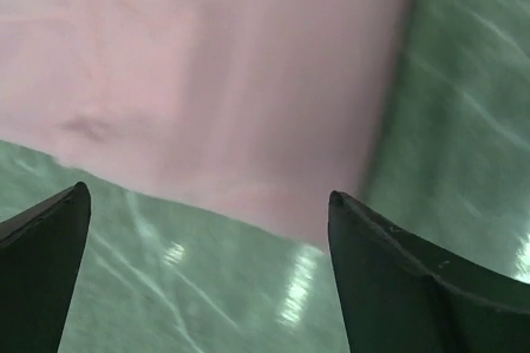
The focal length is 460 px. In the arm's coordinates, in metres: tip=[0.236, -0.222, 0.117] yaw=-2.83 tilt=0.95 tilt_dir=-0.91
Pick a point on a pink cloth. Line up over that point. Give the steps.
Pink cloth: at (174, 26)
Going straight down, the gripper lands at: (303, 177)
Error right in the image: about -0.075 m
Error up in the image: about 0.084 m
Image right, in the arm's axes = (cos(yaw), sin(yaw)) = (cos(-2.83), sin(-2.83)) = (-0.952, -0.307)
Image up, in the arm's axes = (-sin(yaw), cos(yaw)) = (0.307, -0.952)
Move = error right * image right + error up * image up = -0.075 * (-0.952, -0.307) + 0.084 * (0.307, -0.952) = (0.097, -0.057) m
Goal = tip + move = (0.236, -0.222) + (0.097, -0.057) = (0.333, -0.279) m
Length of the move = sqrt(0.097^2 + (-0.057)^2) = 0.113 m
Already lined up (within 0.02 m)? 0.113 >= 0.02, so no
